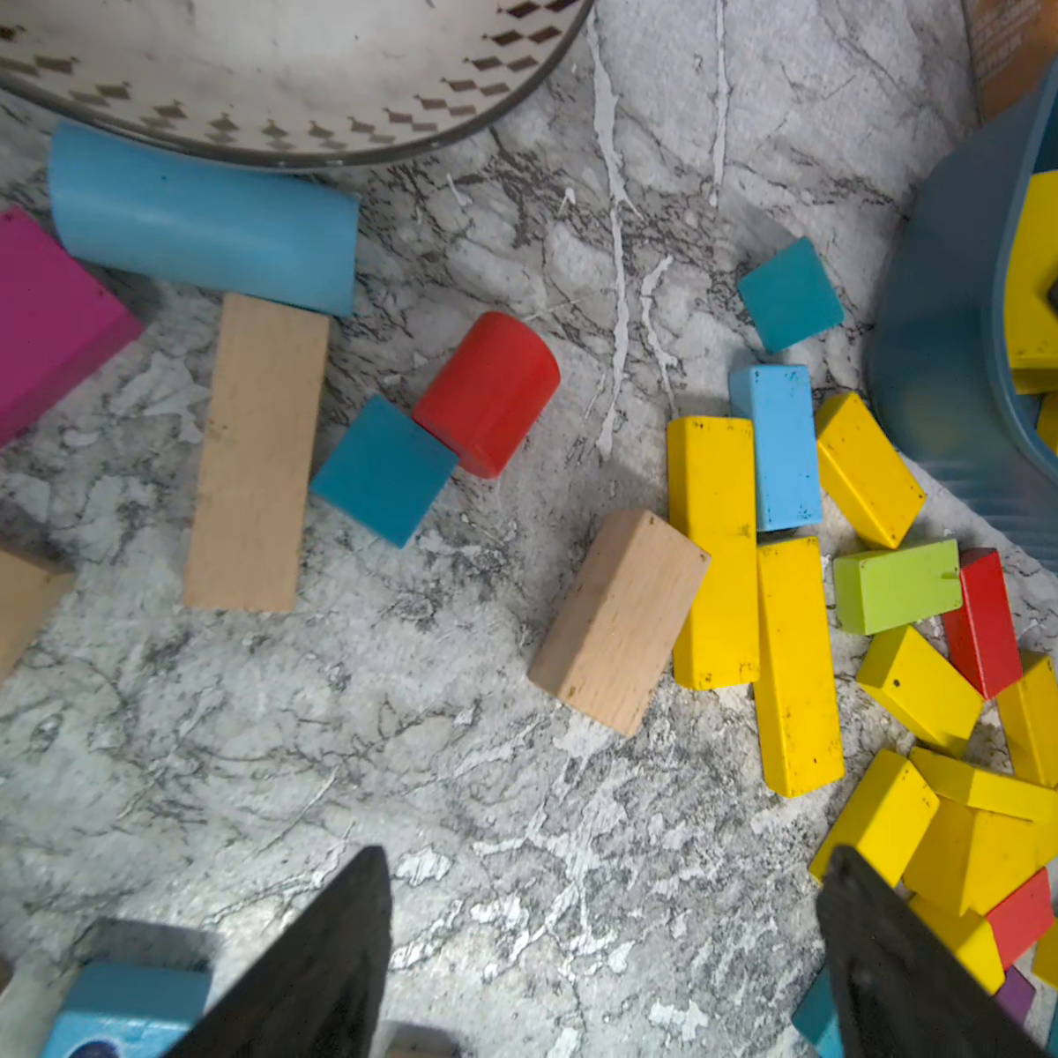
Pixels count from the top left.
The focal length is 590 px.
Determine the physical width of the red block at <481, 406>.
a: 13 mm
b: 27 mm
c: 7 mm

b

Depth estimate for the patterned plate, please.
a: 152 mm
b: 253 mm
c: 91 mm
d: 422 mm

a

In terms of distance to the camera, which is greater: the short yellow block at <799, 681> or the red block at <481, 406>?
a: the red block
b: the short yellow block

b

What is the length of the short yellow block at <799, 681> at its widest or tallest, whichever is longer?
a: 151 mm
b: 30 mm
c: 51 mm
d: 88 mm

d

